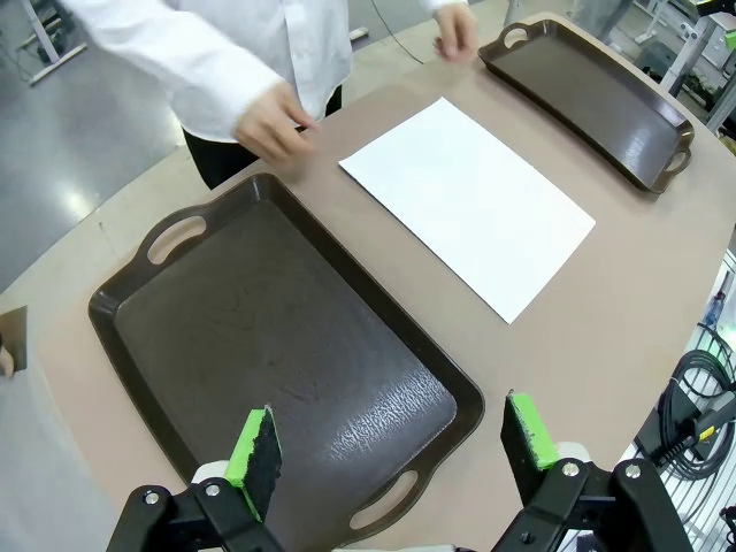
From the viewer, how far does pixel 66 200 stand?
4.889ft

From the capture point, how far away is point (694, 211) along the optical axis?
0.550 metres

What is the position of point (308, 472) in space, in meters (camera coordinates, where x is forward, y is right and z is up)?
(0.387, -0.064, -0.180)

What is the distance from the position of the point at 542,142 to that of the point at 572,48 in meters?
0.327

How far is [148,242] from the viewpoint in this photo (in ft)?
1.476

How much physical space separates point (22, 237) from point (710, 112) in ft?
13.306

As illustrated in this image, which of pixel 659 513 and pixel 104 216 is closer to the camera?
pixel 659 513

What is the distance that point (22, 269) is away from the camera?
1.357 m

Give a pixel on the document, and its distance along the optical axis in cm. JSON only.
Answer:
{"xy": [467, 202], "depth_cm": 51.7}

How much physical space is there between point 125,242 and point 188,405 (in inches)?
52.75

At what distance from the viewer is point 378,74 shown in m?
1.836

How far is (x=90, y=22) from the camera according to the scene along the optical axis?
33.0 cm

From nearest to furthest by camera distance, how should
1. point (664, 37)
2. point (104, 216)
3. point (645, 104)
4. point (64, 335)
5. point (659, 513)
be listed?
1. point (659, 513)
2. point (64, 335)
3. point (645, 104)
4. point (104, 216)
5. point (664, 37)

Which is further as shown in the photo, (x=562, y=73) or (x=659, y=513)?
(x=562, y=73)

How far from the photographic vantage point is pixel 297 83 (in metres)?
0.562

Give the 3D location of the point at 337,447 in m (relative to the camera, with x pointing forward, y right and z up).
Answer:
(0.398, -0.035, -0.156)

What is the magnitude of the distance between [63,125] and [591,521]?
252.8 centimetres

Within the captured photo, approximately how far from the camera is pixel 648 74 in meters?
1.599
